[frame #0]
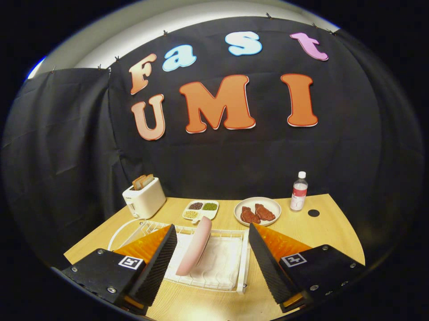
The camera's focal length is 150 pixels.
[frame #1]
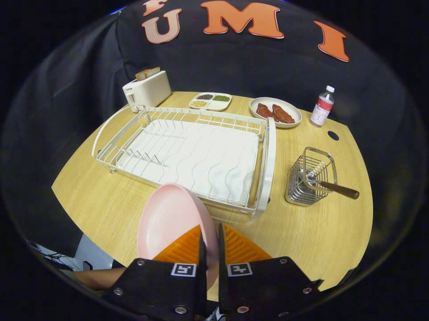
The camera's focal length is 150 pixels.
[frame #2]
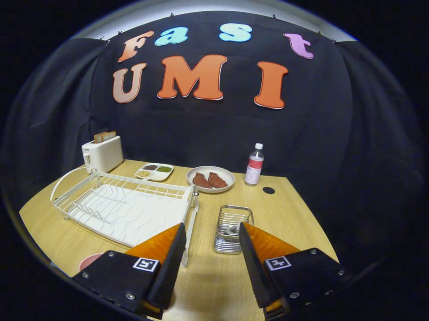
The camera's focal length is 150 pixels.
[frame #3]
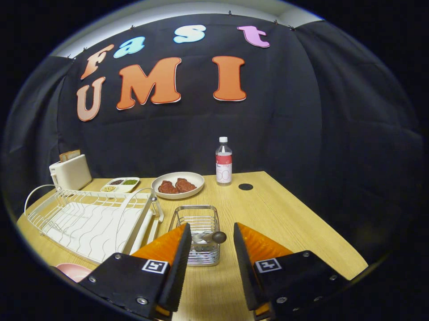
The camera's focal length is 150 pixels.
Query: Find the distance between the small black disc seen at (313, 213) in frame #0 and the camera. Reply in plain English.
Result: The camera is 45.9 cm from the small black disc seen at (313, 213) in frame #0.
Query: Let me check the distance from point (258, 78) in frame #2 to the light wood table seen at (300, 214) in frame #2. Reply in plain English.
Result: That's roughly 67.6 cm.
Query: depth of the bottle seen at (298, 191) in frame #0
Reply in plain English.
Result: About 47.1 cm.
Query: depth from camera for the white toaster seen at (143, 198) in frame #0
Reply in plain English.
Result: Roughly 54.6 cm.
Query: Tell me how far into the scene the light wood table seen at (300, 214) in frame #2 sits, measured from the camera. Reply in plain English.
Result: Estimated at 38.9 cm.
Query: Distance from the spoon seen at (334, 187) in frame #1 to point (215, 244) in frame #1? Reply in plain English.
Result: Straight line: 20.6 cm.
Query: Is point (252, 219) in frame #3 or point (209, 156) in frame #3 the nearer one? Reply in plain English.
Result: It's point (252, 219) in frame #3.
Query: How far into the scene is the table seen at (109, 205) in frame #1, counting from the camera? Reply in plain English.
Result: Looks like 26.4 cm.
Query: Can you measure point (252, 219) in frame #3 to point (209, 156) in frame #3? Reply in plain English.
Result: They're about 41.7 cm apart.
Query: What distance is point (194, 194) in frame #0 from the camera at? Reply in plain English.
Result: It's roughly 84.2 cm from the lens.
